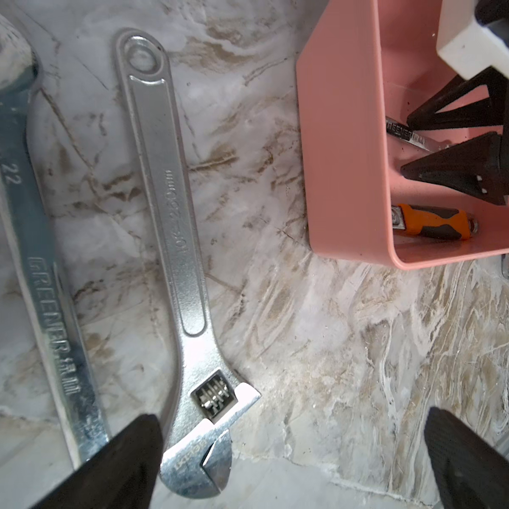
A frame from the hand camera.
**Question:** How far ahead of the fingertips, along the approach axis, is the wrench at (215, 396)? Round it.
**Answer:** around 0.05 m

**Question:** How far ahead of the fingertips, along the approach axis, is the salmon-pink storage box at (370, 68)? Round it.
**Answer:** around 0.09 m

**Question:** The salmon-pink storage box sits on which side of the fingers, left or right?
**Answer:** right

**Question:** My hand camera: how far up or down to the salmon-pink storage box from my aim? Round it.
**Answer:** up by 0.10 m

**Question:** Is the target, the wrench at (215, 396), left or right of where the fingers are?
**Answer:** left

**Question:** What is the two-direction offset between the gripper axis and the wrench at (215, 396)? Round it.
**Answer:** left by 0.05 m; down by 0.05 m

